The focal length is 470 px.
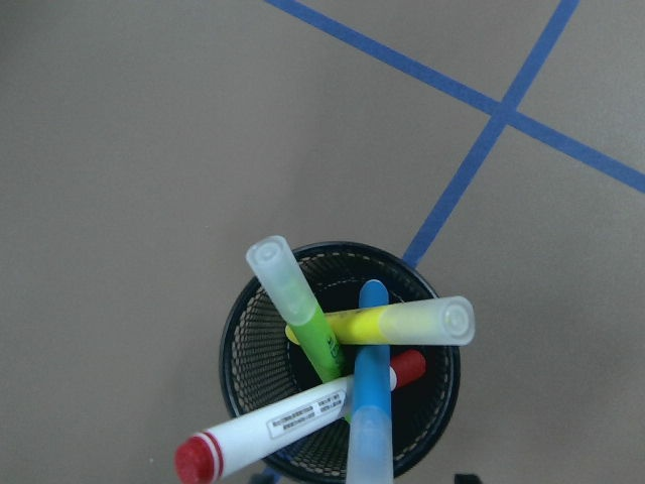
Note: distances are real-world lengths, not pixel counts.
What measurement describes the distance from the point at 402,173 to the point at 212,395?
0.561 feet

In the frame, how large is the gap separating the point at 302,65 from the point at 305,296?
0.179 metres

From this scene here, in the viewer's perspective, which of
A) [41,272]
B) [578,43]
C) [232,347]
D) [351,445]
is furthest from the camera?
[41,272]

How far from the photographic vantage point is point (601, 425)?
0.780 feet

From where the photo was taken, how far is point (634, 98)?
0.262 m

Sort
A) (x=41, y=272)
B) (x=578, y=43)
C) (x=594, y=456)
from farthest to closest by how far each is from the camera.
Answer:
(x=41, y=272)
(x=578, y=43)
(x=594, y=456)

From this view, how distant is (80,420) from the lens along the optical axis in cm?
27.8

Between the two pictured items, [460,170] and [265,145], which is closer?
[460,170]

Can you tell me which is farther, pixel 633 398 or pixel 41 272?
pixel 41 272

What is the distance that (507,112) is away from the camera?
27.2 centimetres

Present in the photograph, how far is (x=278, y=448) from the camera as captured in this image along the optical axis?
0.163 meters

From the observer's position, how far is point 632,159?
257 mm

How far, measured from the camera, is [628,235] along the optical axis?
0.251m

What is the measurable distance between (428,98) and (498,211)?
80mm

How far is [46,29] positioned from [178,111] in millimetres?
127

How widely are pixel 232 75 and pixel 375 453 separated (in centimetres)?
24.8

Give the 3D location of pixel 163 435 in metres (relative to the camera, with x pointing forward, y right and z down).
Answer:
(0.270, -0.092, 0.113)

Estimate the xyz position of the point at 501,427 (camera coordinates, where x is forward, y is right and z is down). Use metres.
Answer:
(0.244, 0.094, 0.098)

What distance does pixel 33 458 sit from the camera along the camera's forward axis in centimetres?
27.9

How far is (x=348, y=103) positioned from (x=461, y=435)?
20.1cm

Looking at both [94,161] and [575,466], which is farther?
[94,161]

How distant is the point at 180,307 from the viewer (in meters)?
0.282

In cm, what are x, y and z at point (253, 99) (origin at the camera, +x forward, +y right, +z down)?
(29.9, -4.5, -9.1)
